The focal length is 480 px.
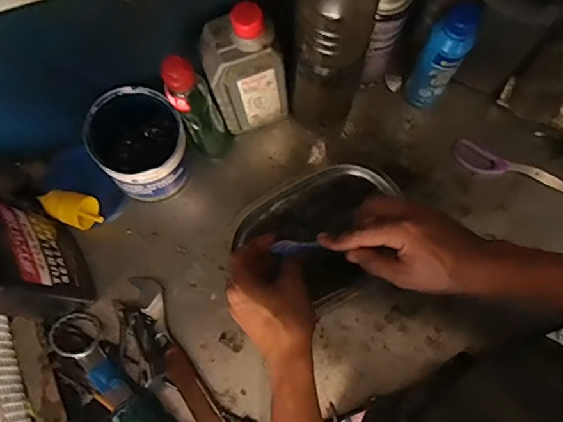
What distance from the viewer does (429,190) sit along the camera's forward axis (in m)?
0.606

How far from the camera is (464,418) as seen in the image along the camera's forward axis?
0.362m

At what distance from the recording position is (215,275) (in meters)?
0.583

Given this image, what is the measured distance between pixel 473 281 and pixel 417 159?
0.231 meters

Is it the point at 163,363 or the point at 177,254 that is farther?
the point at 177,254

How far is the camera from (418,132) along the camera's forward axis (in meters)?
0.621

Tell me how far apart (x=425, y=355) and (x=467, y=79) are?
0.357 metres

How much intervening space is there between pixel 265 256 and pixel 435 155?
0.269 metres

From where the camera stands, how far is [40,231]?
0.514m

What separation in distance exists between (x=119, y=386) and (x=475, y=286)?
390mm

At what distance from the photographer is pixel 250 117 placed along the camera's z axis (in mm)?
593

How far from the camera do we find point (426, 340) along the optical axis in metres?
0.543

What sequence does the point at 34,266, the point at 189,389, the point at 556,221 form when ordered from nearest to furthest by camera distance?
1. the point at 34,266
2. the point at 189,389
3. the point at 556,221

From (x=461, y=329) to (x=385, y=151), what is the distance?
0.786ft

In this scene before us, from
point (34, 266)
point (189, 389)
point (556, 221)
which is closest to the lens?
point (34, 266)

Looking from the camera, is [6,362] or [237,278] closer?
[237,278]

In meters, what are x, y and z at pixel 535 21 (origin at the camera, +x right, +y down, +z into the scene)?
(0.265, -0.196, 0.501)

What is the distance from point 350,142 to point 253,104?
0.134 metres

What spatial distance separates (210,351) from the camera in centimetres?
55.8

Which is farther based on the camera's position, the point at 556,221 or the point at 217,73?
the point at 556,221

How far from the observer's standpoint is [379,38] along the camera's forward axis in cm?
52.3

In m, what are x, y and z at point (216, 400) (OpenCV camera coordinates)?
(-0.073, 0.218, 0.542)

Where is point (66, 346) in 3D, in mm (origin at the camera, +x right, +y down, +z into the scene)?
(-242, 155, 554)
